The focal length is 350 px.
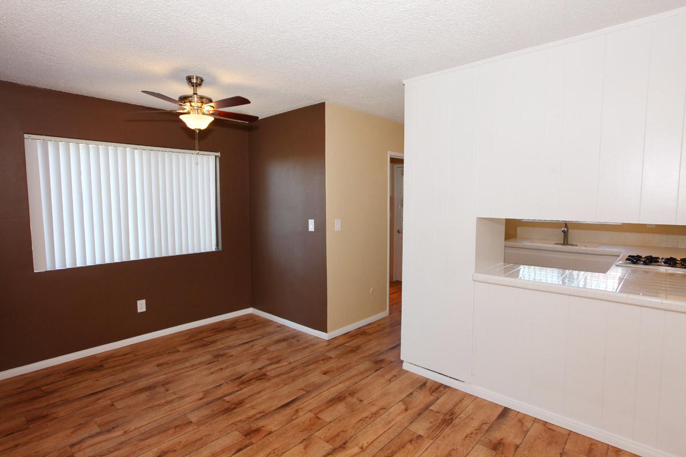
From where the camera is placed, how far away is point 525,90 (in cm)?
240

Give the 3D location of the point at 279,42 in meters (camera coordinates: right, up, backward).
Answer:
(-0.40, 1.17, -2.23)

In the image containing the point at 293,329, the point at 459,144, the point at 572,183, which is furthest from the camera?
the point at 293,329

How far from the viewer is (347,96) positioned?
11.2 ft

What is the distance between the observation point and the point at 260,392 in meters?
2.79

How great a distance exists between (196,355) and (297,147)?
2391 mm

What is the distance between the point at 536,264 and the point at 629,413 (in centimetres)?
236

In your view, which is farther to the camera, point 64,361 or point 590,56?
point 64,361

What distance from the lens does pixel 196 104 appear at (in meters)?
2.65

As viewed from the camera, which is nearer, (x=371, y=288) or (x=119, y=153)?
(x=119, y=153)

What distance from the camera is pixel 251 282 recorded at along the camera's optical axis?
4.71m

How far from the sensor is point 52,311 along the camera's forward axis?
10.6 ft

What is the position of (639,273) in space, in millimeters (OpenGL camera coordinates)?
(2306, -348, -2744)

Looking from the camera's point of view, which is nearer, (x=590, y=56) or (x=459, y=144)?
(x=590, y=56)

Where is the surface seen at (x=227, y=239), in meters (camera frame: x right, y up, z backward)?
(-1.46, -0.13, -4.46)

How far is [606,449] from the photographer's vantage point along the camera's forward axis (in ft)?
6.93

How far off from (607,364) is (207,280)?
3894 mm

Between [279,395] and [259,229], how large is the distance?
7.43ft

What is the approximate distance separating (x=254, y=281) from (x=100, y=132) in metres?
2.36

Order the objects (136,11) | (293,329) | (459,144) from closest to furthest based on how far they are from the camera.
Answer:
(136,11) < (459,144) < (293,329)

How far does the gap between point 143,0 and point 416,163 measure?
2.11 m

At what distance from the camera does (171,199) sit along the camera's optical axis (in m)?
4.00

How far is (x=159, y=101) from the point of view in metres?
3.53
